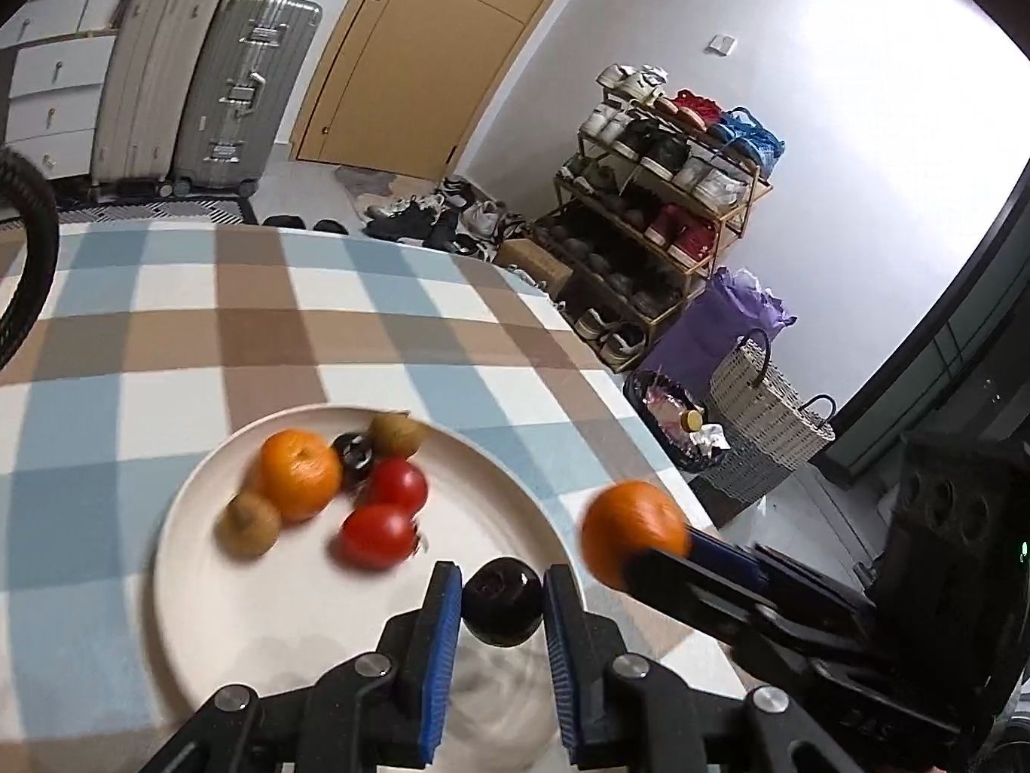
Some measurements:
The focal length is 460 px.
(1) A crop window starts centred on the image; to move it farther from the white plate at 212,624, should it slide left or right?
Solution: right
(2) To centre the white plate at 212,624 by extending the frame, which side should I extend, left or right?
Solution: left
